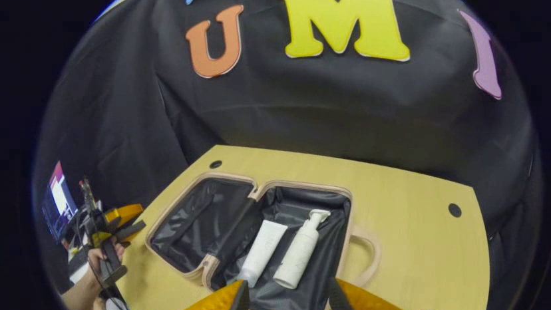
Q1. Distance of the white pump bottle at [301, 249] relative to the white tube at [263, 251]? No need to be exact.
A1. 77 millimeters

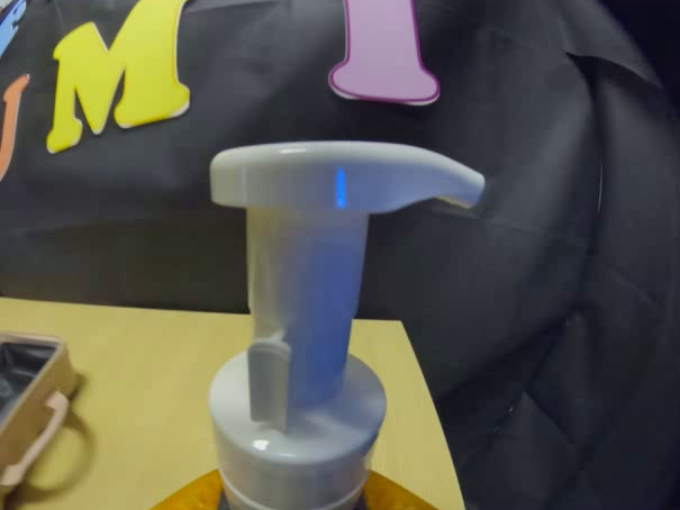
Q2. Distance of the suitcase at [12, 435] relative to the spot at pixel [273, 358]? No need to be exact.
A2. 402 millimeters

